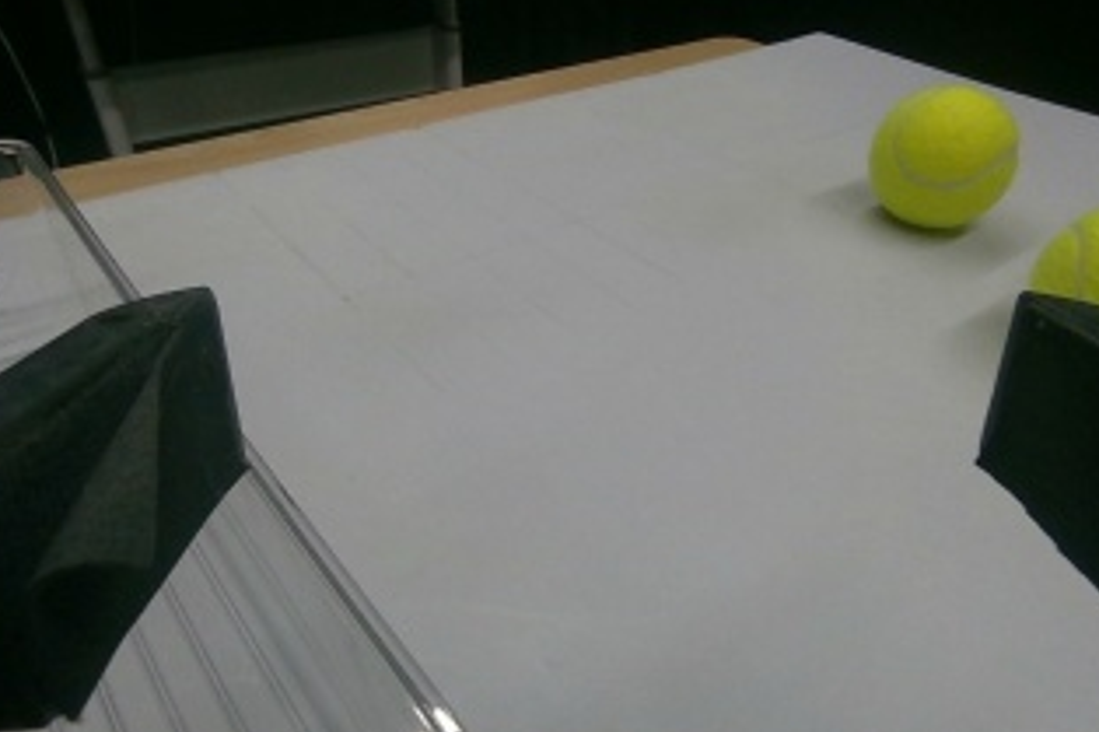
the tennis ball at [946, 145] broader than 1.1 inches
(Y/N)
Y
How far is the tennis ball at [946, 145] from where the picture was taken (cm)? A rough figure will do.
~34 centimetres
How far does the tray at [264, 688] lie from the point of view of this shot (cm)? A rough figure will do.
~17 centimetres
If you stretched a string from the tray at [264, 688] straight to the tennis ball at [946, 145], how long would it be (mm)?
~337 millimetres
